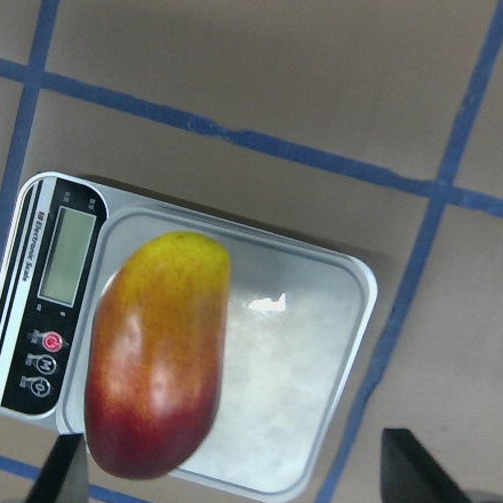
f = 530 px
camera-to-scale @ x=302, y=297 distance - 10.9 inches
planar fingertip move to the scale @ x=302, y=297 - 1.8 inches to the right / 0.9 inches up
